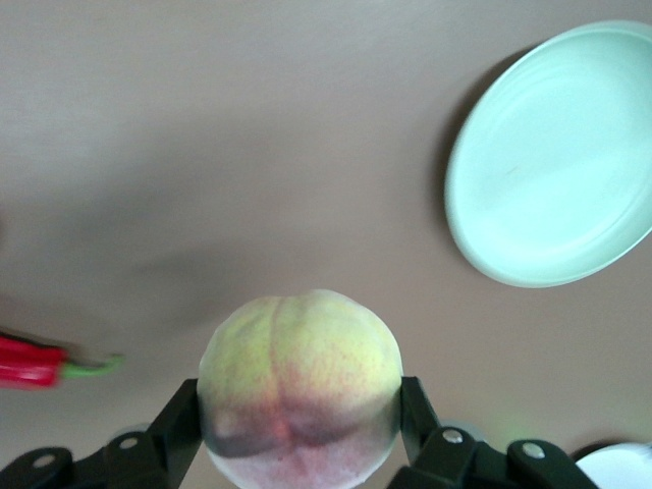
Range to point (99, 420)? Answer in a sentence.
Answer:
From where the picture was taken, point (99, 420) is about 41.9 cm away.
Please report the distance between the lens and the fuzzy peach. Answer in a sentence.
Answer:
The fuzzy peach sits 13.8 cm from the camera.
